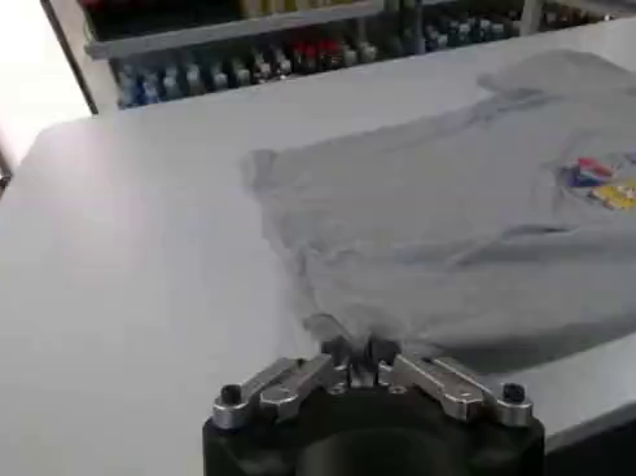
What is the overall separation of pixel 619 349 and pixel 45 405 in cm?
35.8

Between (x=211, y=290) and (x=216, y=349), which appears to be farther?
(x=211, y=290)

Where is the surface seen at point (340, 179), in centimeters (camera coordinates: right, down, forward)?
(2.2, -5.9, 43.2)

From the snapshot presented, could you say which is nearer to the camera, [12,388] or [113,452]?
[113,452]

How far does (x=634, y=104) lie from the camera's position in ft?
1.626

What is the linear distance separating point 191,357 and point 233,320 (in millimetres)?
38

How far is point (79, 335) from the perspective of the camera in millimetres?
310

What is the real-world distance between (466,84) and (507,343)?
1.453ft

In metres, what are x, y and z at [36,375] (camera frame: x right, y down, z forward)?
(-0.187, 0.092, 0.287)

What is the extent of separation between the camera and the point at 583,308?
271mm

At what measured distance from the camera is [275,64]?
55.20 inches

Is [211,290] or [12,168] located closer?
[211,290]

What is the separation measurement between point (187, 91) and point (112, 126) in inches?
33.60

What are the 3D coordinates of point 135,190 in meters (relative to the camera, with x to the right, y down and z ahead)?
(-0.193, -0.050, 0.458)

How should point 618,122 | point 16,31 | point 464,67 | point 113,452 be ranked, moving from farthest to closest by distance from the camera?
point 16,31
point 464,67
point 618,122
point 113,452

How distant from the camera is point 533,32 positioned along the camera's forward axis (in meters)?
1.317

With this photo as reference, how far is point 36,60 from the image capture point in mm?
1739

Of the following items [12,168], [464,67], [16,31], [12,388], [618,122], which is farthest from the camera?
[12,168]

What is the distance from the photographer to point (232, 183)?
450mm

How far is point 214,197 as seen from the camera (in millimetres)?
432

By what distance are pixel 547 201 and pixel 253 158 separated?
303 millimetres

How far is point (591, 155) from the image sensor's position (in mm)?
420

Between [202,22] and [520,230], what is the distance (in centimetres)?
121.3
